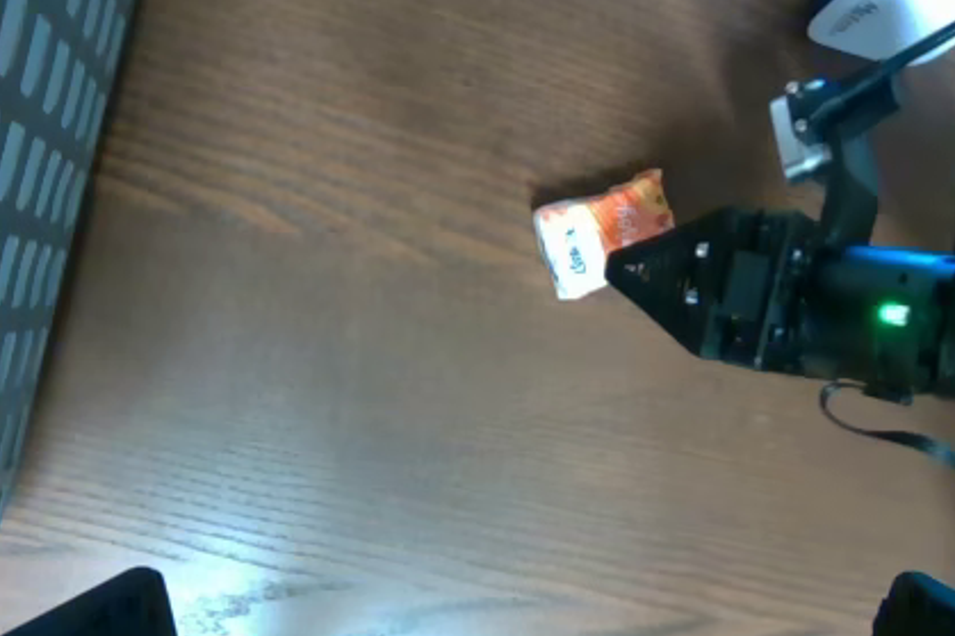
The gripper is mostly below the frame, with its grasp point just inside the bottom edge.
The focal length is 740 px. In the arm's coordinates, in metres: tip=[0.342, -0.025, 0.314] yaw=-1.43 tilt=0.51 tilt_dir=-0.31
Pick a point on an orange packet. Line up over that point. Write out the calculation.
Orange packet: pixel (600, 229)
Where the gripper would land: (374, 412)
Gap right in the image ≈ 0.115 m
Gap up in the image ≈ 0.101 m
Image right, in the arm's axes = (cos(yaw), sin(yaw)) = (cos(-1.43), sin(-1.43)) = (0.140, -0.990)
Image up, in the arm's axes = (-sin(yaw), cos(yaw)) = (0.990, 0.140)
Move = gap right × image right + gap up × image up = 0.115 × (0.140, -0.990) + 0.101 × (0.990, 0.140) = (0.116, -0.100) m
Goal = tip + move = (0.342, -0.025) + (0.116, -0.100) = (0.458, -0.125) m
Distance to move = √(0.116² + (-0.100)²) = 0.153 m
Lined up before the move (within 0.02 m)? 0.153 ≥ 0.02, so no
